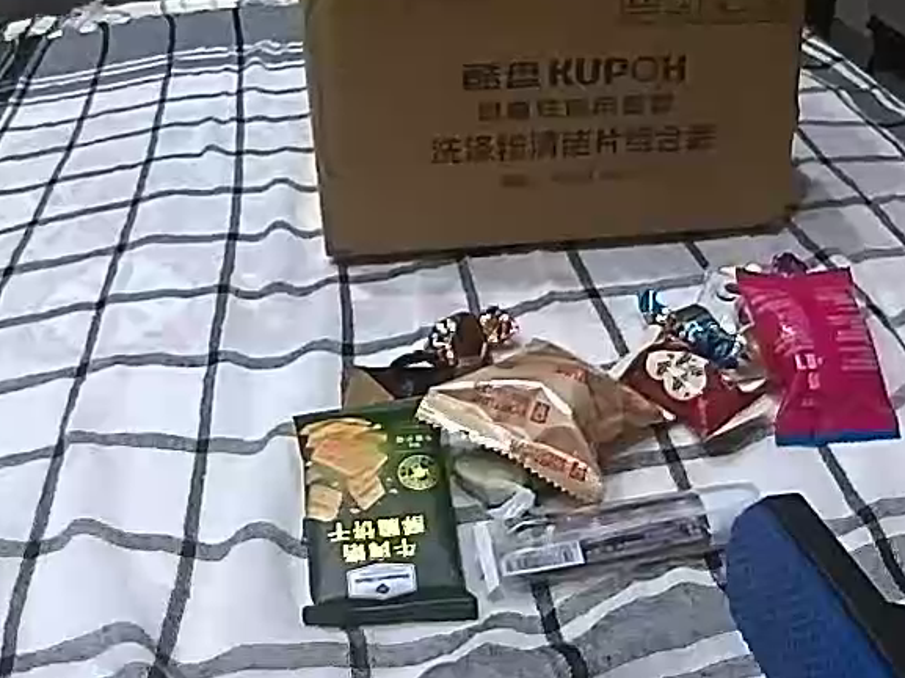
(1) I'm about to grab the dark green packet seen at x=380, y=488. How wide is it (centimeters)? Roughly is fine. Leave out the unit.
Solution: 5
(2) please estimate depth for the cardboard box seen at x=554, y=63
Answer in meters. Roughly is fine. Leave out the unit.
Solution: 0.41
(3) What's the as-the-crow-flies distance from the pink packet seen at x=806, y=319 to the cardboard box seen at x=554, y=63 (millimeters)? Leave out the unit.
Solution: 154
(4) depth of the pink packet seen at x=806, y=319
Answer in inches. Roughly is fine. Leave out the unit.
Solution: 13
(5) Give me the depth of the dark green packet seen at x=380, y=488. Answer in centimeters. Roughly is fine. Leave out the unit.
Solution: 30
